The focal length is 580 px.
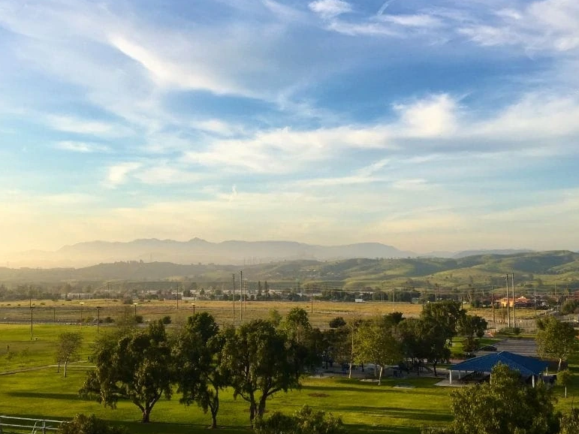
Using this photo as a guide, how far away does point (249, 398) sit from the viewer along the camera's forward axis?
34163 millimetres

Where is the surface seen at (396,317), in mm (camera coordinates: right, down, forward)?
(11405, 10902, 63715)

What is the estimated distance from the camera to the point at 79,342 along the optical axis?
50272 mm

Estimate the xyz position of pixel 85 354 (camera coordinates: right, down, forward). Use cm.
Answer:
(-2227, 1507, 6221)

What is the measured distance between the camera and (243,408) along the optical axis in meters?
37.3

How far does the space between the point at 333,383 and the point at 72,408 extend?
20.9 meters

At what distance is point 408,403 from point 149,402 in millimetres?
16539

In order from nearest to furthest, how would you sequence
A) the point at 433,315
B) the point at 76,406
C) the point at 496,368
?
the point at 496,368 → the point at 76,406 → the point at 433,315

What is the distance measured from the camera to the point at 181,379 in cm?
3122

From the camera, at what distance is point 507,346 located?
229 feet

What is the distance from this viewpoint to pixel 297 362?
3260 centimetres

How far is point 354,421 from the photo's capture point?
3209cm

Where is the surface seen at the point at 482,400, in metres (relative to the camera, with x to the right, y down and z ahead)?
(4.49, 4.30, 13.97)

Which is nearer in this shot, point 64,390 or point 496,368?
point 496,368

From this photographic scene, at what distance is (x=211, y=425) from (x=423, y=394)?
1693 cm

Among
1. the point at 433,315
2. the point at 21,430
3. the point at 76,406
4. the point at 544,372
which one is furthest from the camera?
the point at 433,315

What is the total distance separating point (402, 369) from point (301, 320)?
10.2 metres

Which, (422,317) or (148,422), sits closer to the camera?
(148,422)

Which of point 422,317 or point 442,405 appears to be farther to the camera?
point 422,317

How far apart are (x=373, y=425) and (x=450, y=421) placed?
4.18 meters

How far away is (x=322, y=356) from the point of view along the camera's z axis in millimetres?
55910

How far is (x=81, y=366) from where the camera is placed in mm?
53349

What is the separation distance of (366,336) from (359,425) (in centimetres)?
1798
